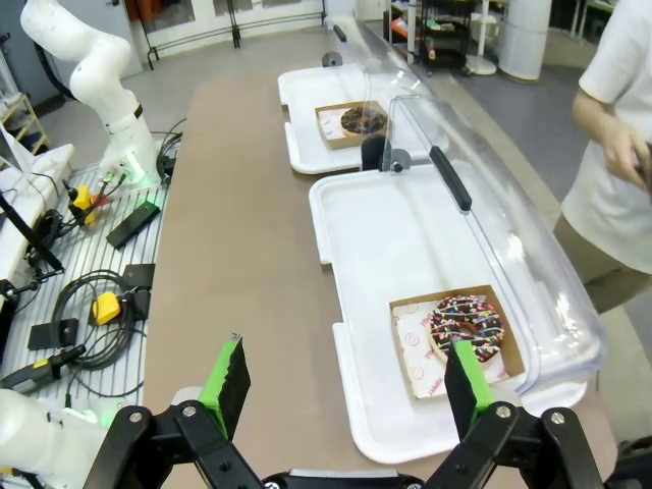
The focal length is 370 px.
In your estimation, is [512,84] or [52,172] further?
[512,84]

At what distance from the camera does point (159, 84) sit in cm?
312.6

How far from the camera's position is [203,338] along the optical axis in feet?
1.58

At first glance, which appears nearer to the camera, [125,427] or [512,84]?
[125,427]

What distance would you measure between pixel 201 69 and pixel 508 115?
279.6cm

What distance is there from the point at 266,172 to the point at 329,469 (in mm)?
522

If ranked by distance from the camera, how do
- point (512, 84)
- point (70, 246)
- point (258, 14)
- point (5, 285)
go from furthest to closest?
point (258, 14), point (512, 84), point (70, 246), point (5, 285)

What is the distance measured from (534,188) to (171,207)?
1.92m

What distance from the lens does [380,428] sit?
0.39 metres

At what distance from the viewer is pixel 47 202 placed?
35.12 inches

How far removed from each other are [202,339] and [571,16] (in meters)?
5.47

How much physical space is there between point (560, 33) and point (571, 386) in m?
5.58

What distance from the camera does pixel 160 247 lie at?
593 mm

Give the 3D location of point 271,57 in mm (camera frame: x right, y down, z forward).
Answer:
(-527, -1865, 3209)

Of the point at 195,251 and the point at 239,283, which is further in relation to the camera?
the point at 195,251

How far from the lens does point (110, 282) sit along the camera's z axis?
72.2cm

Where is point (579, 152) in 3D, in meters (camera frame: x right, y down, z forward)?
(1.731, -0.688, 2.081)

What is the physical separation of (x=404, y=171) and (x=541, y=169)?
1.82m

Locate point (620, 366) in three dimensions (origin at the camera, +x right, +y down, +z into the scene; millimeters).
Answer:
(1234, 476, 1160)

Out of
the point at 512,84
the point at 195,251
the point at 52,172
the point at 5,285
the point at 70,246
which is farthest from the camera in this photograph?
the point at 512,84

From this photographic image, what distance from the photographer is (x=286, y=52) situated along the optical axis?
3.26 m

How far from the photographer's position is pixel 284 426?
0.40 metres

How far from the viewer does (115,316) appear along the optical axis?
66.3cm
